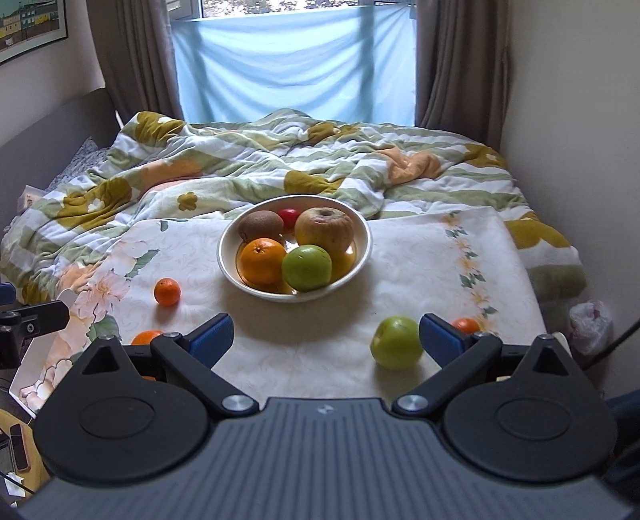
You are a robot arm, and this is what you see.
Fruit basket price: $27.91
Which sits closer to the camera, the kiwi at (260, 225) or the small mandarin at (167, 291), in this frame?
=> small mandarin
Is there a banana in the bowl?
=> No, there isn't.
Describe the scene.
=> A dark gripper with blue pads faces a table covered with a floral cloth, holding a bowl of fruit and some loose fruit around it. Behind it is a bed with a rumpled patterned quilt. A window partly covered by light blue fabric hangs between grey-brown curtains at the back.
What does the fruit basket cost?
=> The fruit basket costs $27.91.
